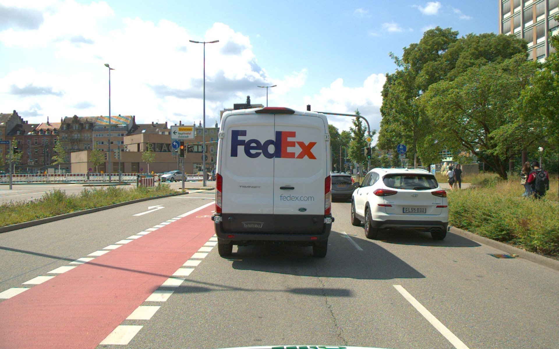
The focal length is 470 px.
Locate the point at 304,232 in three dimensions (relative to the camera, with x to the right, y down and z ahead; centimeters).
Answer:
(34, 94, 759)

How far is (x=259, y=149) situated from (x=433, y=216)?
16.0ft

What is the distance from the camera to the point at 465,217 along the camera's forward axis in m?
12.3

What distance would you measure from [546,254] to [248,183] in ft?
18.6

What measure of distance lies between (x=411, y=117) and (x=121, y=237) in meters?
13.4

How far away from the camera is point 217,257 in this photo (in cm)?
843

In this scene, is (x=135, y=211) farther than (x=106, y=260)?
Yes

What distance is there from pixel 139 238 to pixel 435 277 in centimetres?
651

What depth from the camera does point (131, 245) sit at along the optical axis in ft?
30.8

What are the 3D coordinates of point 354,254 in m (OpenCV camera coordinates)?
(1.34, 1.50, 8.94)

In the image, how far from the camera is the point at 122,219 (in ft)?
47.1

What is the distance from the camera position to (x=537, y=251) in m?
8.93

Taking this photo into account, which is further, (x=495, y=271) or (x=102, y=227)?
(x=102, y=227)

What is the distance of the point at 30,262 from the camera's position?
7737 mm

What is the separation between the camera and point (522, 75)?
30.4 metres

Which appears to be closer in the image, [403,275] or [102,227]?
[403,275]

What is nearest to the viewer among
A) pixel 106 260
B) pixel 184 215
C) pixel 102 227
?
pixel 106 260

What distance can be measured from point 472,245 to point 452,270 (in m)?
3.00

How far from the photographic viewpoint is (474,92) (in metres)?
34.1

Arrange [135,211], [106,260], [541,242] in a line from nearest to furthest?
[106,260], [541,242], [135,211]

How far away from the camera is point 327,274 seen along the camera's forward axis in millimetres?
7159

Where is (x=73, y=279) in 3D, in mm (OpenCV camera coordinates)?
(-2956, 1445, 6613)

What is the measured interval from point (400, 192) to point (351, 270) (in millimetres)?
3454
